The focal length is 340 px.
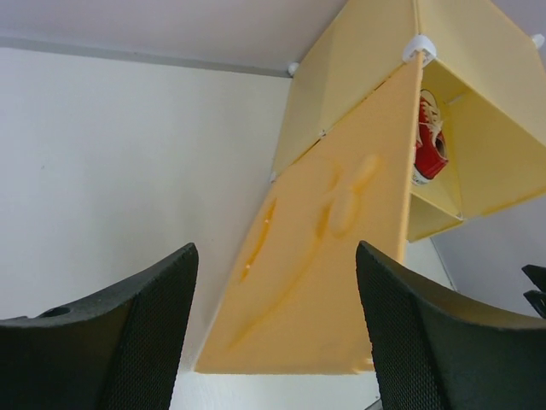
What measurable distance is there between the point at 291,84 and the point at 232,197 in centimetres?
36.5

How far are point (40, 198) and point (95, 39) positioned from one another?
0.301 meters

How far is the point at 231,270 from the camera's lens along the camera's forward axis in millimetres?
546

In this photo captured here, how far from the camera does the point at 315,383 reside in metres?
0.541

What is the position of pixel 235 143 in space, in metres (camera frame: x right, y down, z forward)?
(-0.082, -0.124, 0.654)

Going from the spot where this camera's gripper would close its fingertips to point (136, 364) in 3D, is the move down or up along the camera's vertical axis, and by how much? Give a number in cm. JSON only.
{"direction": "down", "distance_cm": 2.3}

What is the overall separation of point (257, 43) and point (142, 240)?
0.485 m

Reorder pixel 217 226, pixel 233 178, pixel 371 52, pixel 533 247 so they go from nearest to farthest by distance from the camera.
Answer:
pixel 371 52 → pixel 217 226 → pixel 233 178 → pixel 533 247

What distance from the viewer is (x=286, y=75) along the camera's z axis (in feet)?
2.698

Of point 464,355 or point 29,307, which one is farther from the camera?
point 29,307

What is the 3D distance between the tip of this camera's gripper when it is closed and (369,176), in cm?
19.2

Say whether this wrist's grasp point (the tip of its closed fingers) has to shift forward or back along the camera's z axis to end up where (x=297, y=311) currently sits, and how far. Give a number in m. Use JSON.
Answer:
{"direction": "forward", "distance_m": 0.141}

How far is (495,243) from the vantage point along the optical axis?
0.793m

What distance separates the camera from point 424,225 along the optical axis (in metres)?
0.712

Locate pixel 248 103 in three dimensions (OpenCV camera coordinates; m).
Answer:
(-0.062, -0.219, 0.713)

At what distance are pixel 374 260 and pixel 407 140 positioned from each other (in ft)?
0.685

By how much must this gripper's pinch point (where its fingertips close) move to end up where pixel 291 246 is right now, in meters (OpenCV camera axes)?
(0.017, 0.027, 0.234)

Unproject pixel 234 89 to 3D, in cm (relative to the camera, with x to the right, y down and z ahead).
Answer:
(-9.2, -24.8, 70.8)

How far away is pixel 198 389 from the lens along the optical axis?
0.452 meters

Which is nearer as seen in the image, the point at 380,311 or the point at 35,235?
the point at 380,311

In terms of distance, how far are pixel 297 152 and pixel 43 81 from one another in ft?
1.349

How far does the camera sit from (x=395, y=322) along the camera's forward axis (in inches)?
3.81

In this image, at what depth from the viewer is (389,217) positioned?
0.839 feet

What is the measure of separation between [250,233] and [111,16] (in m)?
0.424

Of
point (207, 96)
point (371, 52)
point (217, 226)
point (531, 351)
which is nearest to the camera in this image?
point (531, 351)

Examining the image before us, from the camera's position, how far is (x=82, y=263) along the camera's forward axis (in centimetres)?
44.1

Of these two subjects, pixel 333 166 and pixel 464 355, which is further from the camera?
pixel 333 166
